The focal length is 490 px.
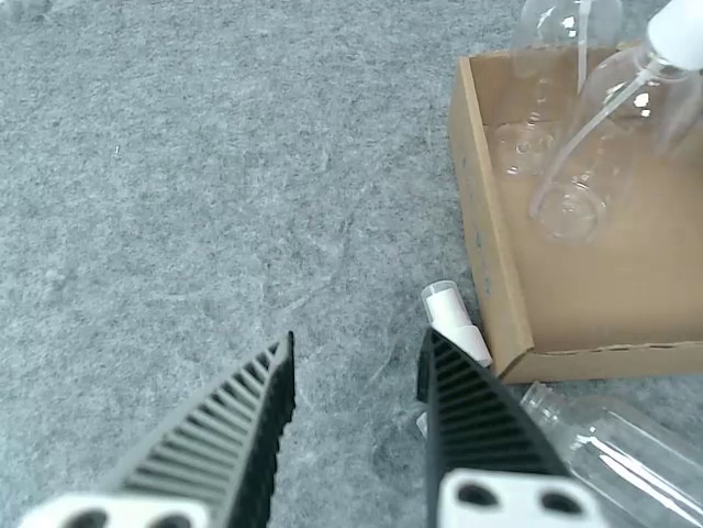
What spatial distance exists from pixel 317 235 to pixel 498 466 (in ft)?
0.640

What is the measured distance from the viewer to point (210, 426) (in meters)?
0.093

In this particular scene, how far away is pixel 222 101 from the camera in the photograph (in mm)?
316

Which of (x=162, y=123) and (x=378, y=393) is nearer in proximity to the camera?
(x=378, y=393)

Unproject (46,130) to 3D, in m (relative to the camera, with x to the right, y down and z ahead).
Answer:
(-0.191, -0.085, 0.313)

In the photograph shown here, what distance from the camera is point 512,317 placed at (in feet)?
0.620

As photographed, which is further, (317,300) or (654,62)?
(317,300)

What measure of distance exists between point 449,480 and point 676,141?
0.281 m

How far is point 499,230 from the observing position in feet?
0.670

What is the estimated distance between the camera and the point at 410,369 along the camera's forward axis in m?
0.231

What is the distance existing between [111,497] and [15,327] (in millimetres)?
224

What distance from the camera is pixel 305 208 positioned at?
275 mm

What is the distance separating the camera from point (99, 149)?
0.303m

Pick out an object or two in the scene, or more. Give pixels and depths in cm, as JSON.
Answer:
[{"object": "cardboard box", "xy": [489, 248], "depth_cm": 21.4}, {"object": "uncapped bottle", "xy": [615, 451], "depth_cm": 20.9}]

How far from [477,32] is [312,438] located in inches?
10.92

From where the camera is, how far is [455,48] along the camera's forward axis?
0.326 metres

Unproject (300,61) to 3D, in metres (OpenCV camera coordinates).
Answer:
(-0.033, -0.136, 0.329)
